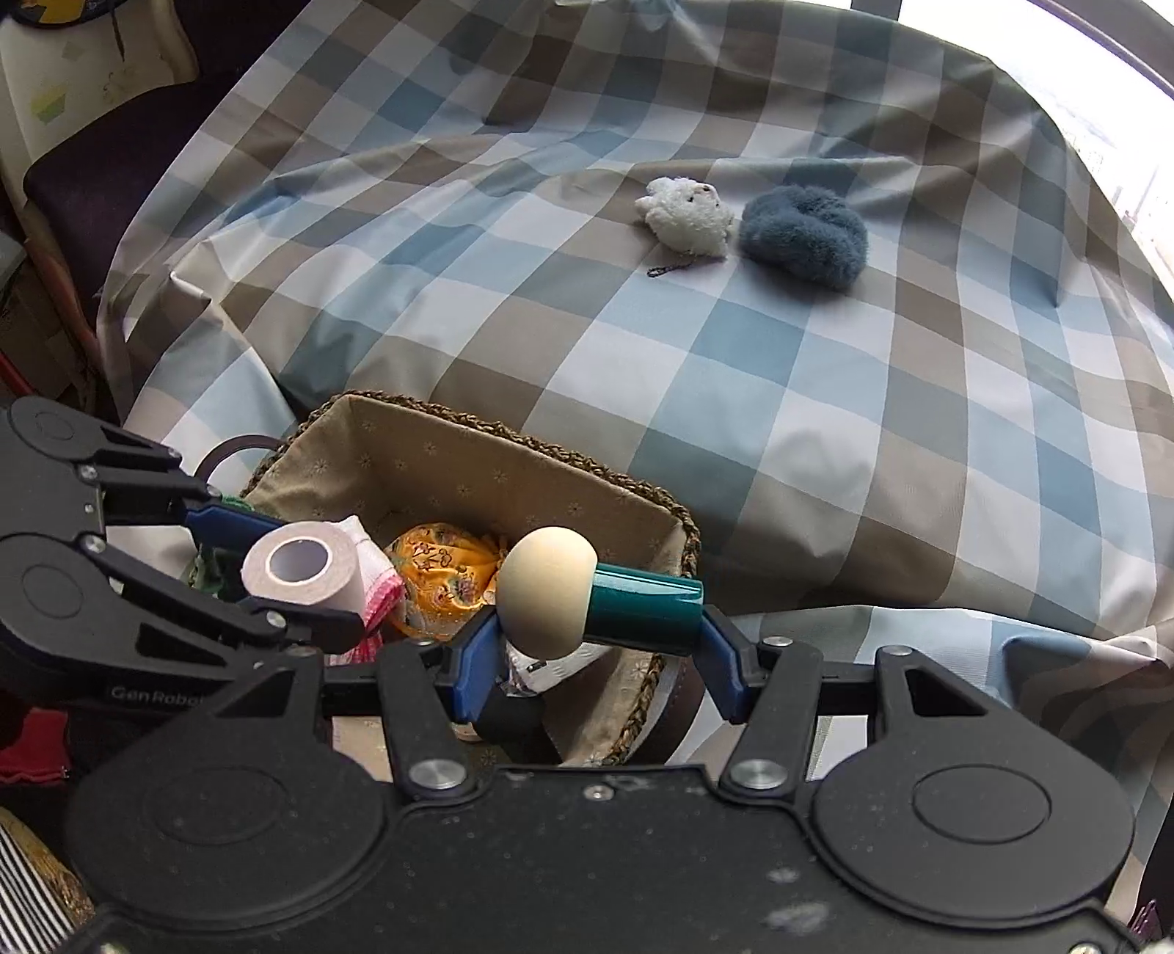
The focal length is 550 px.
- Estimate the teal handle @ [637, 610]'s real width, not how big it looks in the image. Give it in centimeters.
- 2.0 cm
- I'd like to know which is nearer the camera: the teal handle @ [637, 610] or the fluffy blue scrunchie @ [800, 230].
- The teal handle
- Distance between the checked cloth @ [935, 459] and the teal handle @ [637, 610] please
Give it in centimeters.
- 24.1 cm
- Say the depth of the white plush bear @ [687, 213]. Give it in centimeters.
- 34.7 cm
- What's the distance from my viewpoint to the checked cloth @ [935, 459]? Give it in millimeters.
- 278 mm
